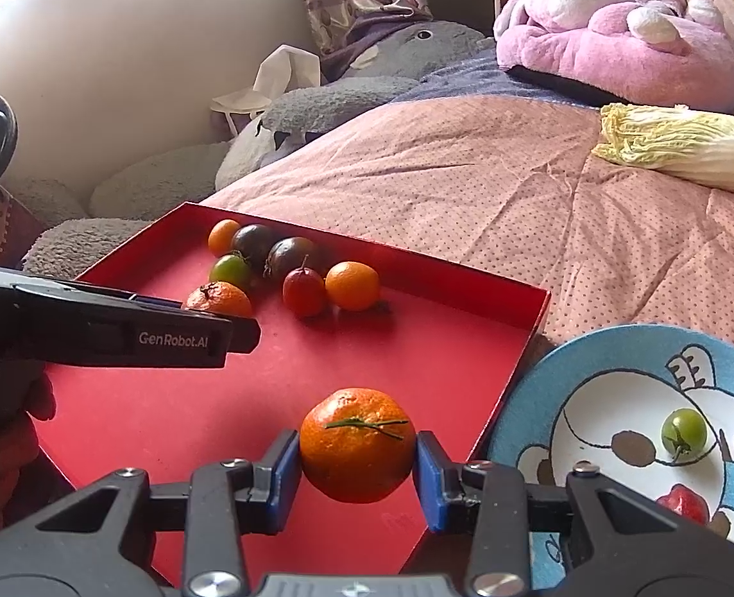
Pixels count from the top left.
<question>Work out how far the spot at x=121, y=90 is from the camera's viewpoint.
Options: 240.3cm | 527.5cm | 109.4cm | 49.9cm</question>
<answer>109.4cm</answer>
<question>Estimate the real-world distance between the spot at x=670, y=248 and the spot at x=68, y=515.
Options: 40.2cm | 70.6cm</question>
<answer>40.2cm</answer>
<question>From this vantage point, how far off is the spot at x=702, y=276?
Options: 17.8cm | 29.6cm</question>
<answer>29.6cm</answer>
<question>Which is at less depth: the spot at x=670, y=248 or the spot at x=367, y=445?
Options: the spot at x=367, y=445 | the spot at x=670, y=248</question>
<answer>the spot at x=367, y=445</answer>
<question>whether the spot at x=497, y=470 is farther from the viewer than the spot at x=210, y=397
Options: Yes | No</question>
<answer>No</answer>
<question>At what distance from the camera does the spot at x=68, y=515 appear?
Options: 2.5cm | 6.5cm | 4.0cm</question>
<answer>6.5cm</answer>
